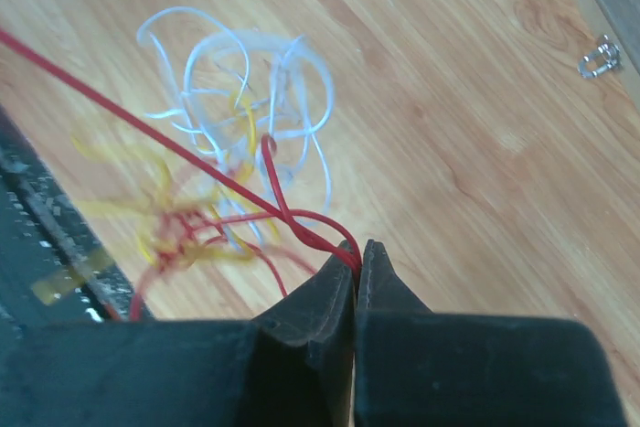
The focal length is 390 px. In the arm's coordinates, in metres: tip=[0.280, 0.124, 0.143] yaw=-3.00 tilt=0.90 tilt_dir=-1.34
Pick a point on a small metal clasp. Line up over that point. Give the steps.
Small metal clasp: at (603, 56)
Going straight down, the gripper lands at: (387, 234)
Error right in the image: about 0.143 m
Error up in the image: about 0.117 m
Image right, in the arm's axes = (cos(yaw), sin(yaw)) = (cos(-3.00), sin(-3.00)) = (-0.990, -0.141)
Image up, in the arm's axes = (-sin(yaw), cos(yaw)) = (0.141, -0.990)
Move = error right * image right + error up * image up = 0.143 * (-0.990, -0.141) + 0.117 * (0.141, -0.990) = (-0.125, -0.136) m
New position = tip + move = (0.280, 0.124) + (-0.125, -0.136) = (0.155, -0.012) m
Length of the move = sqrt((-0.125)^2 + (-0.136)^2) = 0.185 m
Already lined up (within 0.02 m)? 0.185 >= 0.02, so no
